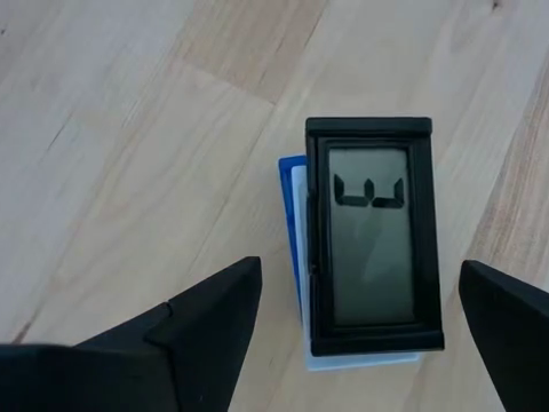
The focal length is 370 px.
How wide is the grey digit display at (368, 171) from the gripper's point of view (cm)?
2.2
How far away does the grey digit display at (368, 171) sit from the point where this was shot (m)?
0.103
